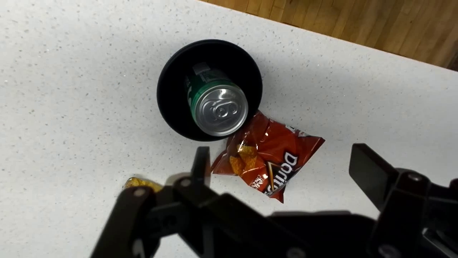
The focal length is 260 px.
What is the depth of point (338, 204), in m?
0.552
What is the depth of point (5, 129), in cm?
32.6
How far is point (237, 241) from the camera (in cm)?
8.2
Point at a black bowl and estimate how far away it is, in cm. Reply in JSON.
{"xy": [217, 52], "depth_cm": 29.2}
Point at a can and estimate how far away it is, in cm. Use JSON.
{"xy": [217, 99], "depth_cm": 25.0}
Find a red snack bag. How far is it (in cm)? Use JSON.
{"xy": [271, 149], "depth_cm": 38.0}
